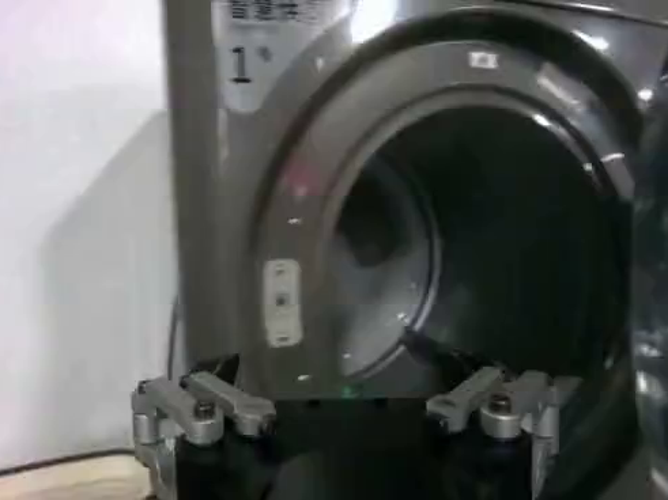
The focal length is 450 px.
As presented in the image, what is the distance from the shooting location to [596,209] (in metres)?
0.582

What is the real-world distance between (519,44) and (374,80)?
0.181 m

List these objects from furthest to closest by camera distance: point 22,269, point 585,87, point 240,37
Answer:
point 22,269, point 585,87, point 240,37

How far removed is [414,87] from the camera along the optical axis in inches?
17.98

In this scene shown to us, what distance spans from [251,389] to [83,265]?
31.59 inches

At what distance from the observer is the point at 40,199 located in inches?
39.04

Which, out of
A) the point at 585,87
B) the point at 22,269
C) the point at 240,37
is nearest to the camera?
the point at 240,37

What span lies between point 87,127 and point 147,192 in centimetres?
19.7

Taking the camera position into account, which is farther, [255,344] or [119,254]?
[119,254]

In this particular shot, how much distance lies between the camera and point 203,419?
0.150 meters

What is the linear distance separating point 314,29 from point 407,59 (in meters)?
0.103

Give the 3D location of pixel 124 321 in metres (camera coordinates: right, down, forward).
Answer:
(-0.503, 0.171, 1.058)

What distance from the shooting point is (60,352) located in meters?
1.004

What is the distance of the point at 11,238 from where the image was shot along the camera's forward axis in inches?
38.18

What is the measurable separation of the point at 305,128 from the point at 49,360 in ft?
3.042

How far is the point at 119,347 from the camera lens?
105.2cm

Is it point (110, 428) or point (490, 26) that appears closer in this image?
point (490, 26)

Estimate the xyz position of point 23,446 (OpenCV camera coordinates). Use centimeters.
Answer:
(-69.8, 44.2, 97.5)

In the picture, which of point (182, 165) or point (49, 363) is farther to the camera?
point (49, 363)

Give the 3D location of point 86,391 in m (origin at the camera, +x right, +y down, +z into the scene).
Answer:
(-0.580, 0.333, 1.024)

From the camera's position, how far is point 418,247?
1212 millimetres

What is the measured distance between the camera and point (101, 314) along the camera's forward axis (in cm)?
103.8

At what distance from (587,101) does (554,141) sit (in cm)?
5.5
